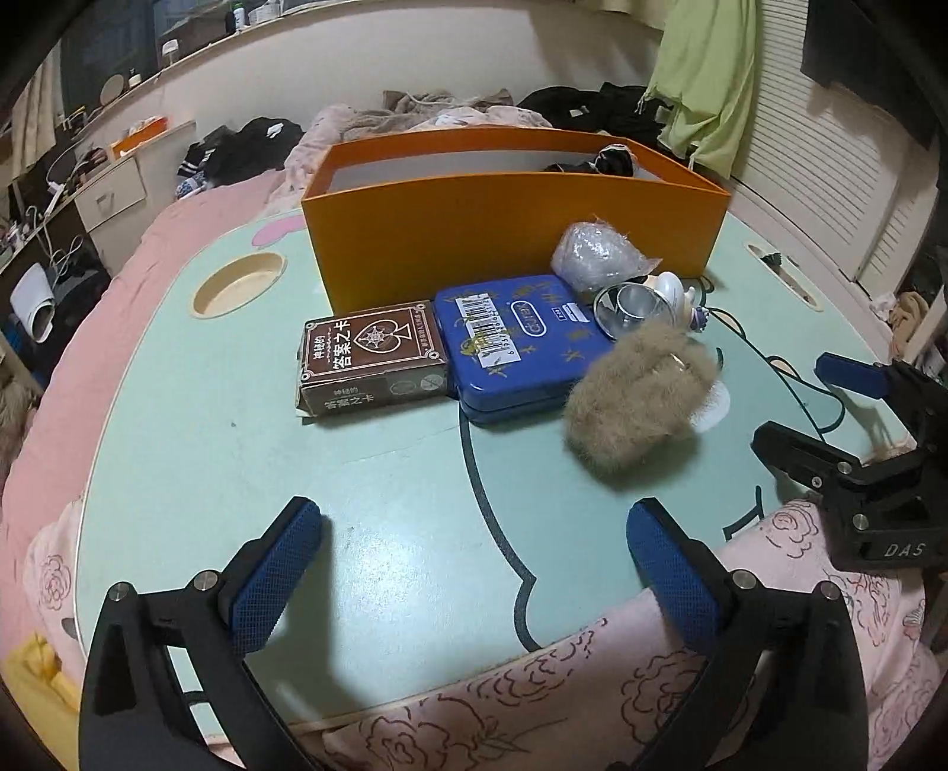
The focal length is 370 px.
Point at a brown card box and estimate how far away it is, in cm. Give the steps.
Pixel: (371, 356)
Opposite edges: (299, 371), (443, 345)
Size in the image = sqrt((443 - 299)**2 + (371 - 345)**2) = 146 px
Real size ~ 5.5 cm
Depth = focal length * real size / size in the image = 370 * 5.5 / 146 = 13.9 cm
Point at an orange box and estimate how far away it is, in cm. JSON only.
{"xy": [516, 220], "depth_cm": 15.0}
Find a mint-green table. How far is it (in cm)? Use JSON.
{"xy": [237, 445], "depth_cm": 12.8}
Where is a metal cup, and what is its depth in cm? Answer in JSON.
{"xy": [628, 303], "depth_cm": 13.2}
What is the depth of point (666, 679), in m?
0.064
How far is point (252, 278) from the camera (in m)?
0.218
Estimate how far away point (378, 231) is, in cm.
14.2
